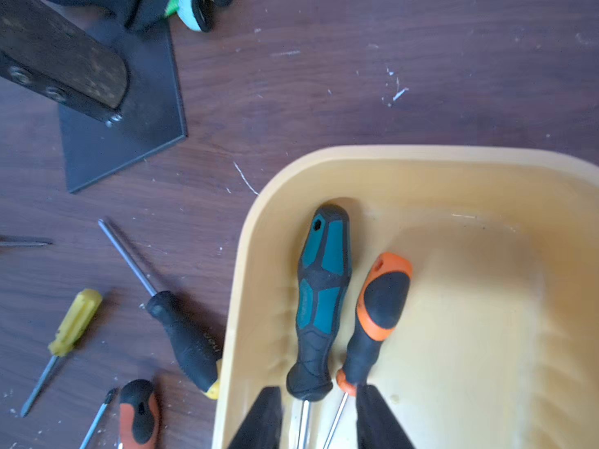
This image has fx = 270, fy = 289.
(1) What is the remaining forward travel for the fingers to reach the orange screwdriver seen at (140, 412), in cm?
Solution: 6.9 centimeters
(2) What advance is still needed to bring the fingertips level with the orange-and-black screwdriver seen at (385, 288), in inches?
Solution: 2.3 inches
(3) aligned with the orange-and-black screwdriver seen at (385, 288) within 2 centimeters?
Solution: no
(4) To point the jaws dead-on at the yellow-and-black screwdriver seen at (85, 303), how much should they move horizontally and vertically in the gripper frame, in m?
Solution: 0.192 meters left, 0.058 meters down
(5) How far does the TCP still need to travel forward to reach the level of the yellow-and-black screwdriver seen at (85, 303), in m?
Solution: 0.126 meters
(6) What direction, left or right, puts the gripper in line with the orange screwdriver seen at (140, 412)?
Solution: left
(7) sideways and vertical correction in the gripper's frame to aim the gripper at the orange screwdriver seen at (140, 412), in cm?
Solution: 12.7 centimeters left, 10.9 centimeters down
